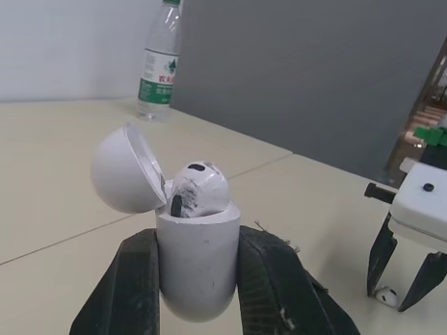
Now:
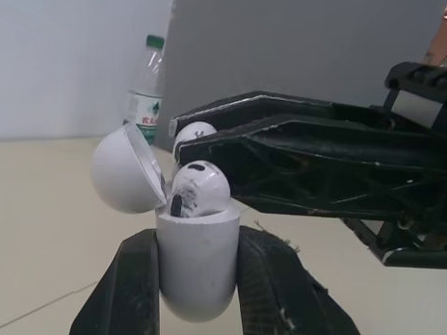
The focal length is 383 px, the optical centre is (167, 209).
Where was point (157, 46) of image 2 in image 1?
[174, 2]
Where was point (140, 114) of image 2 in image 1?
[156, 72]
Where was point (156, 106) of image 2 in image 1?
[173, 64]
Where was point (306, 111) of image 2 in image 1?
moved
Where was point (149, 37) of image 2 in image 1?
out of view
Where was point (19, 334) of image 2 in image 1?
[37, 266]
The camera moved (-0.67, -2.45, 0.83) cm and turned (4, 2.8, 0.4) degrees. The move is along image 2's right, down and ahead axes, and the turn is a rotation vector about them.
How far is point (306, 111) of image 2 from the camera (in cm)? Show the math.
Same point in image 1: it moved, so can't triangulate
Estimated depth ~ 11.8 cm
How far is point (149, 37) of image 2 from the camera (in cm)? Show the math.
Same point in image 1: out of view, so can't triangulate
Estimated depth ~ 63.4 cm
